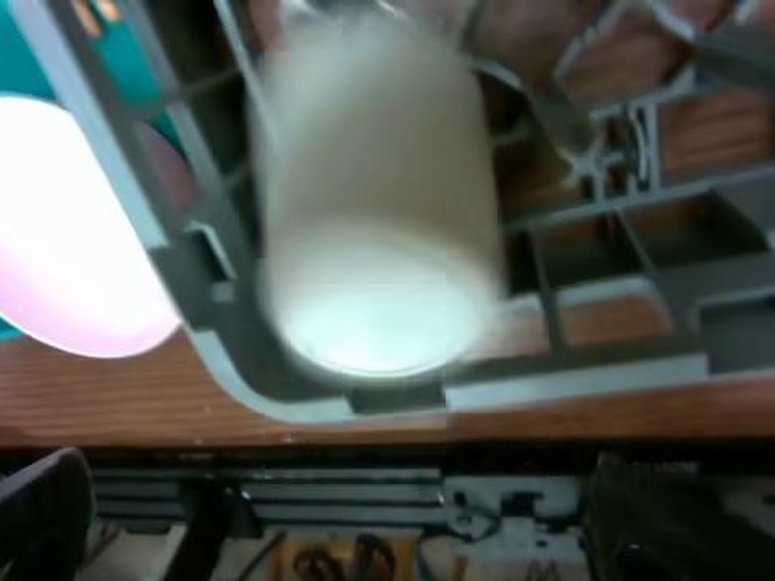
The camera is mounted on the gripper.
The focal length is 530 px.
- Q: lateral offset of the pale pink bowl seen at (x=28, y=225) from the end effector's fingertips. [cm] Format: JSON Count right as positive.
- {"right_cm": -15.1}
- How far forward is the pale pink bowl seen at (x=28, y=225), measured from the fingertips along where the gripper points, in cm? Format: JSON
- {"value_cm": 17.0}
